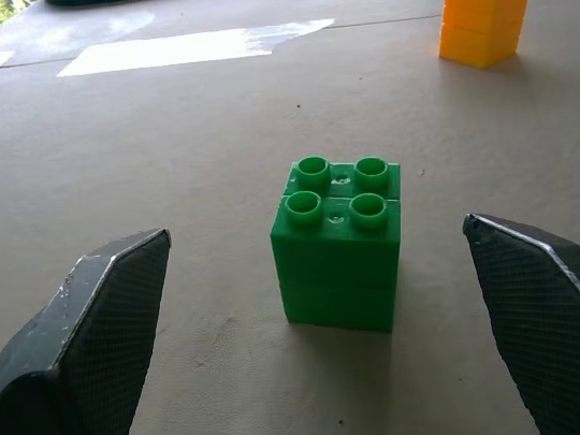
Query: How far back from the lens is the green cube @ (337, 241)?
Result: 10.7 centimetres
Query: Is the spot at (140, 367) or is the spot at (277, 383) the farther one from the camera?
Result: The spot at (277, 383)
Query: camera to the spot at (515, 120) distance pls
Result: 20.1 centimetres
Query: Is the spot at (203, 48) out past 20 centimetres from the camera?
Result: Yes
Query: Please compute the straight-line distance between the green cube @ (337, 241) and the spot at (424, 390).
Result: 4.7 centimetres
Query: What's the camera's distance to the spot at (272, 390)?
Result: 12.0 centimetres
